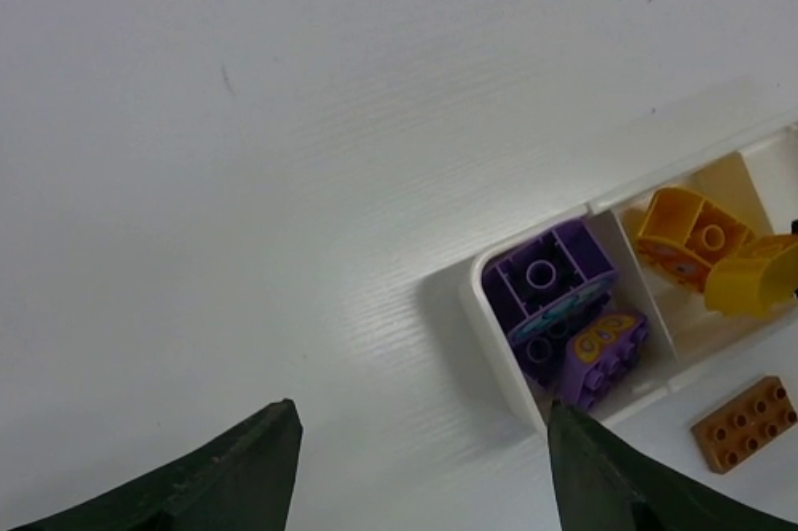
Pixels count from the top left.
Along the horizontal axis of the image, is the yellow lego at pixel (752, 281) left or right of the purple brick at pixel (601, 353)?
right
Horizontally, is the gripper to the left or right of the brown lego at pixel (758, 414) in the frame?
left
